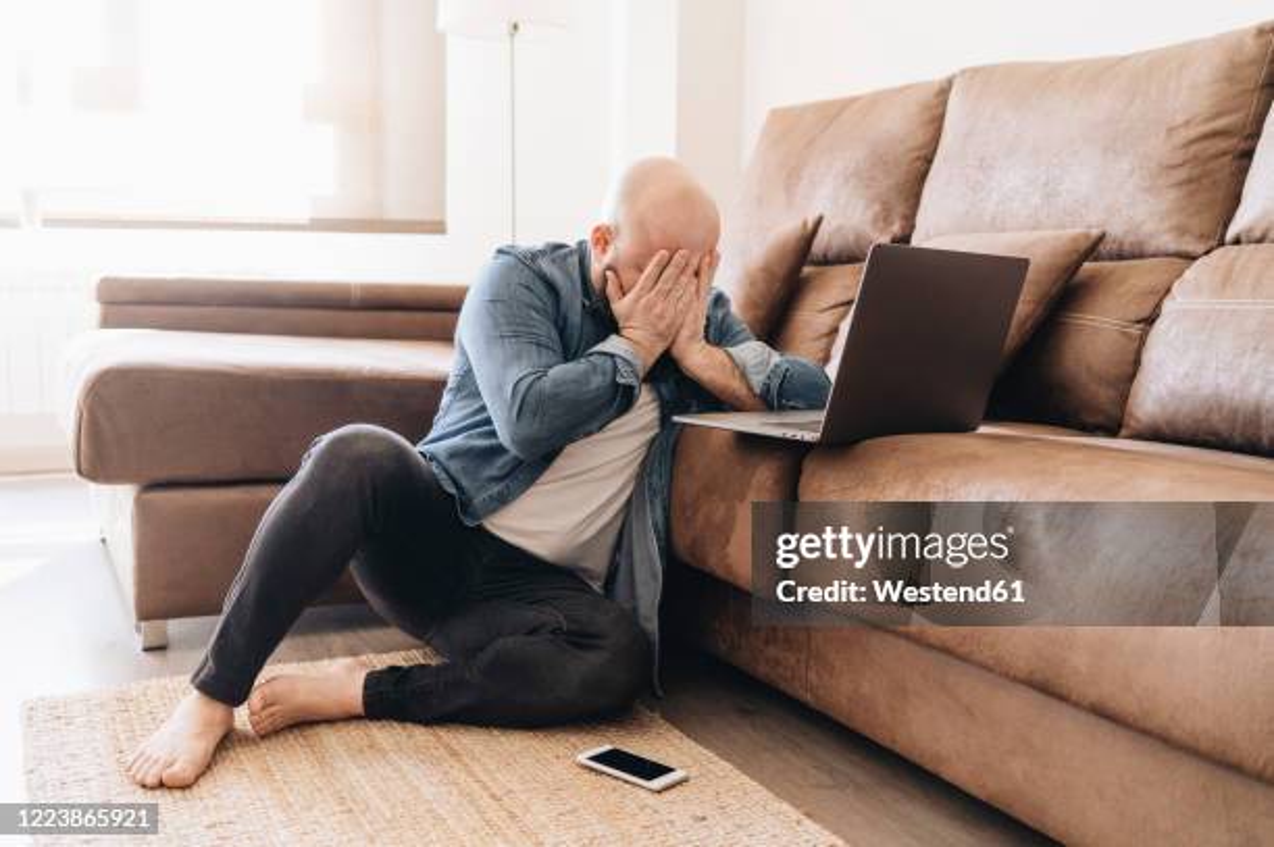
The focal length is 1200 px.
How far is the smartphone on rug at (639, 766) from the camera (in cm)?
147.0
